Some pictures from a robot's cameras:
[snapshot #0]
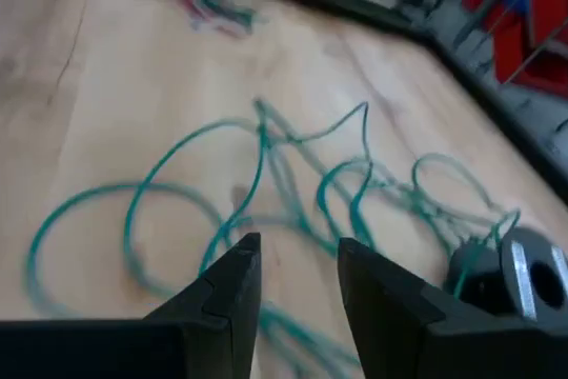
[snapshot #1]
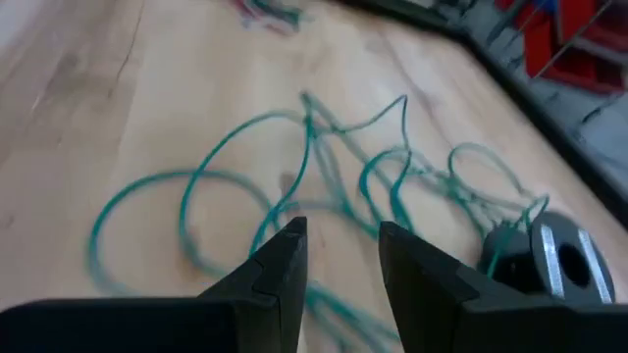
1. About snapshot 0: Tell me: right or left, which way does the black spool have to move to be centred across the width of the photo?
left
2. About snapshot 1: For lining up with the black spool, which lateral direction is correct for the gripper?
right
